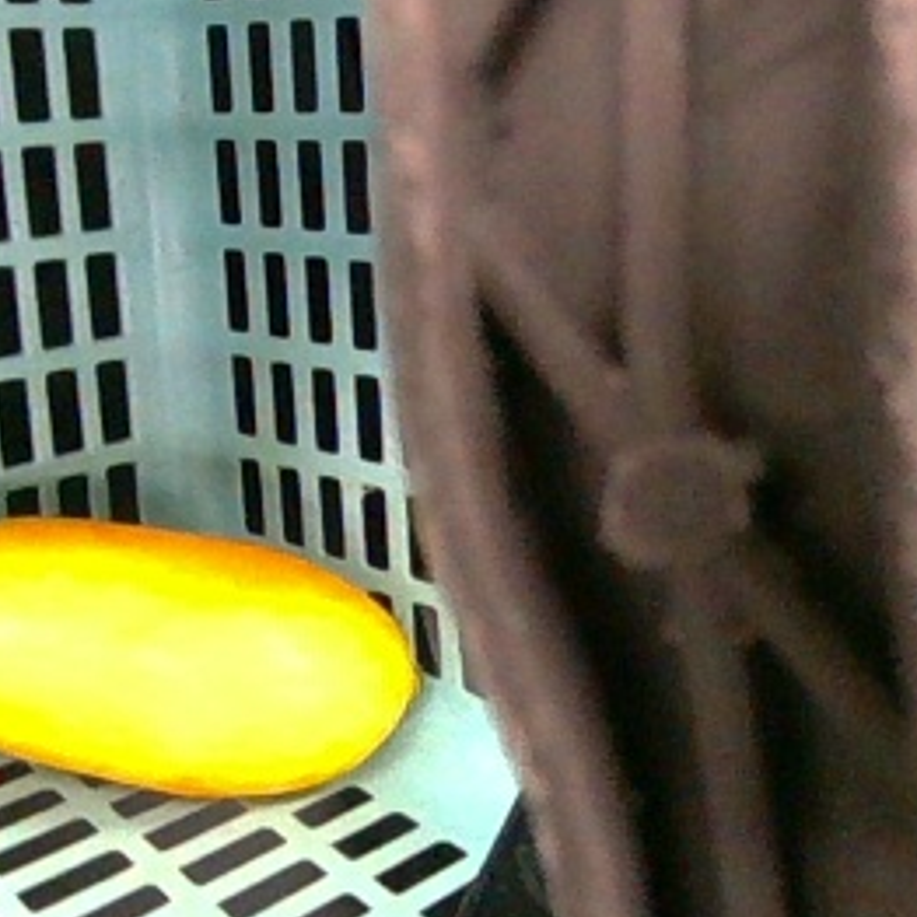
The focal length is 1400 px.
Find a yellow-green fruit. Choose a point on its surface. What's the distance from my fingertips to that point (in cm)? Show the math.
Where the fingertips would meet: pixel (662, 651), depth ≈ 10.2 cm
Yellow-green fruit: pixel (166, 659), depth ≈ 28.5 cm
Ahead = object depth - fingertip depth = 28.5 - 10.2 = 18.3 cm
Right of the fingertips ≈ -8.3 cm
Down from the fingertips ≈ 3.5 cm
Distance = sqrt(ahead^2 + right^2 + down^2) = sqrt(18.3^2 + (-8.3)^2 + 3.5^2) = 20.4 cm
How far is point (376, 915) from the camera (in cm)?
26.9
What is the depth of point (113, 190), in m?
0.33
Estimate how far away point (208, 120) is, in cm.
32.5
